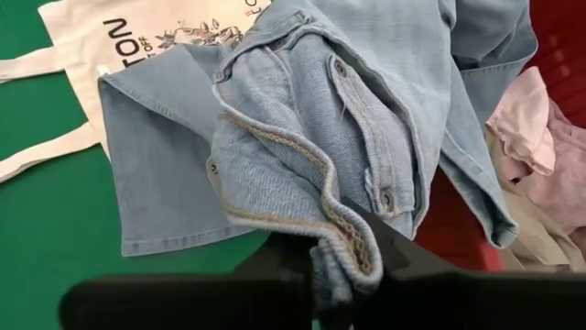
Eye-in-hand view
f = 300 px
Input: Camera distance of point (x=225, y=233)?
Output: Its depth is about 40.6 centimeters.
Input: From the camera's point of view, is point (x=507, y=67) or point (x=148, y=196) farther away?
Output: Point (x=507, y=67) is deeper.
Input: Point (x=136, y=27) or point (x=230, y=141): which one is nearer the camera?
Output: Point (x=230, y=141) is the nearer one.
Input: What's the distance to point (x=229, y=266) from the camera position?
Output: Depth: 39.8 centimeters.
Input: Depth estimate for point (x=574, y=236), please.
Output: 45.0 centimeters or so.
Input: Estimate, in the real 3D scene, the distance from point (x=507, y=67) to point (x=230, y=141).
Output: Around 53.2 centimeters, point to point.
